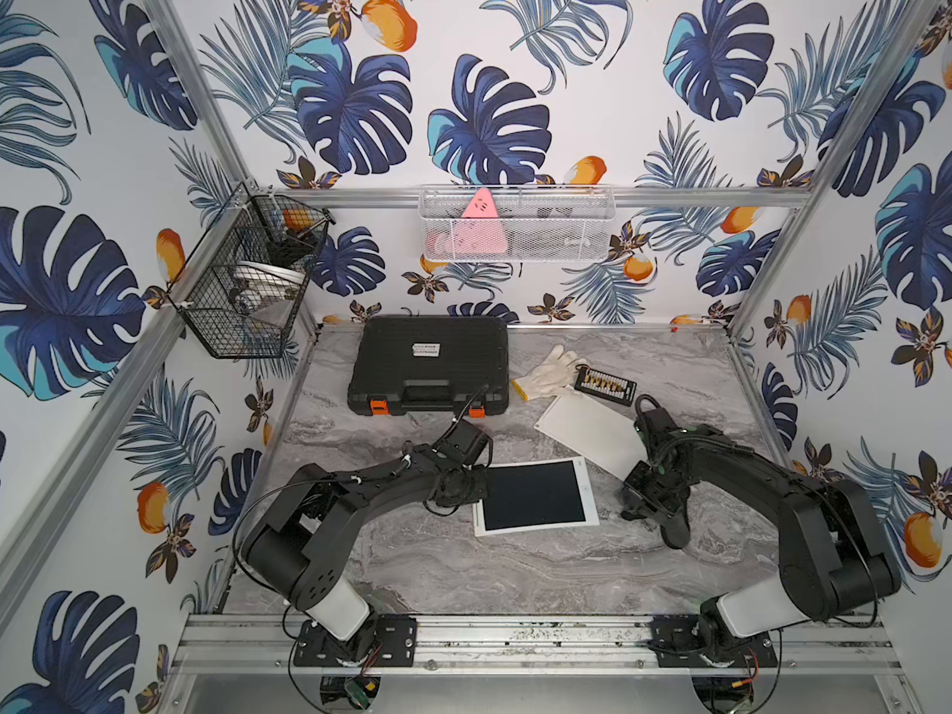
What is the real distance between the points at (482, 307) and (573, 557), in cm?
69.7
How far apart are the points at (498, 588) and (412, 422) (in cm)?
41.8
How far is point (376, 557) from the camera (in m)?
0.855
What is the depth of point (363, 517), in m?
0.477
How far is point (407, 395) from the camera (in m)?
1.024
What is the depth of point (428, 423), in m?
1.049
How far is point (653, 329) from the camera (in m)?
1.270
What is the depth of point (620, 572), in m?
0.840
